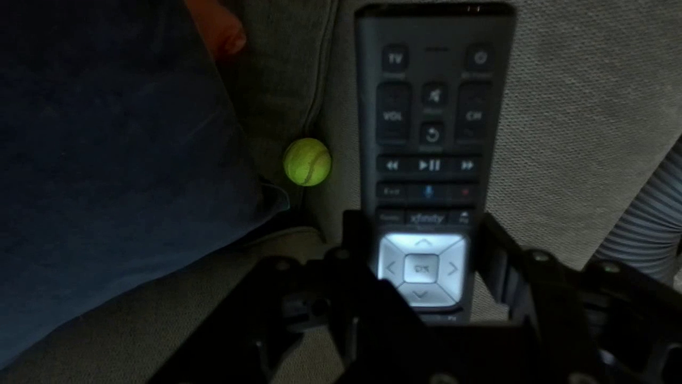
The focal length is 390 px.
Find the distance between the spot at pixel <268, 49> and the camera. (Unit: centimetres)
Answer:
43.6 cm.
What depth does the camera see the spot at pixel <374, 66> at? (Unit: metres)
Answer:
Somewhere near 0.119 m.
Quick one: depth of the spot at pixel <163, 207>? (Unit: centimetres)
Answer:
Maybe 28.3 cm.
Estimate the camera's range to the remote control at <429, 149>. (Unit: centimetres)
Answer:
The depth is 13.1 cm.
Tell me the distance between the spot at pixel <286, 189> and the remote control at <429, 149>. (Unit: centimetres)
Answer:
The distance is about 42.8 cm.
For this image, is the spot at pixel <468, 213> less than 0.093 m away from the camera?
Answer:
No.
